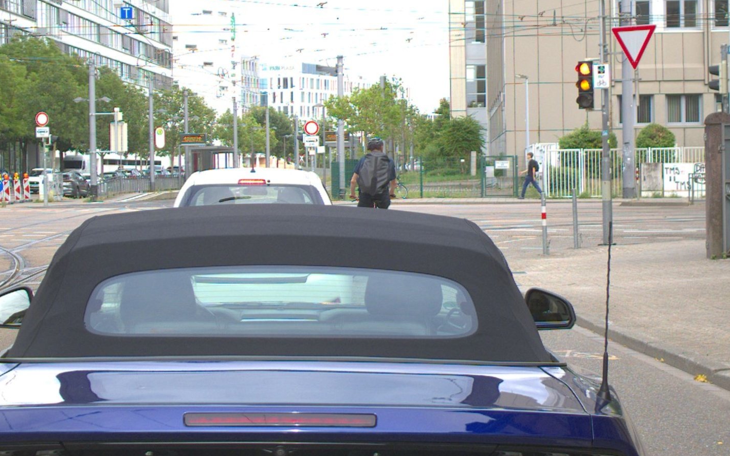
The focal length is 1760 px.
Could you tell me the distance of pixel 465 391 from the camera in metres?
4.17

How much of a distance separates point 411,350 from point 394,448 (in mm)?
991

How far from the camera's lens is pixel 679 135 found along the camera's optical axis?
74067 millimetres

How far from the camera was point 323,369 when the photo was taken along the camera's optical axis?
418 centimetres

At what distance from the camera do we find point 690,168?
2718 inches

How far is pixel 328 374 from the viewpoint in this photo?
4.13 m

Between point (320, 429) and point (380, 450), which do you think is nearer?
point (380, 450)

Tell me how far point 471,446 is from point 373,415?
0.29m

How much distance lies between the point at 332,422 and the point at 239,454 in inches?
12.6

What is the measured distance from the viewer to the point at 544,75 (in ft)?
263

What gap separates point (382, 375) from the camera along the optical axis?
13.5 ft

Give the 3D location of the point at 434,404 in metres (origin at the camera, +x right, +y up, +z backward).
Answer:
(0.16, -0.40, -4.03)

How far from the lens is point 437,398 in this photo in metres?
4.13

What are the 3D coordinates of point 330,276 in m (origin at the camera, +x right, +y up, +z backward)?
(-0.09, -0.12, -4.58)

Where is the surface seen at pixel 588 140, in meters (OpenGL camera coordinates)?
(9.40, 3.63, -74.16)

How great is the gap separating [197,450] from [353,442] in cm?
32

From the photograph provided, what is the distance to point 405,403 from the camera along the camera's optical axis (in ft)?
13.2

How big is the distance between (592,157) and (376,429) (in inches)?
2794

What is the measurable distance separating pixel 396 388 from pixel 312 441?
1.68 ft
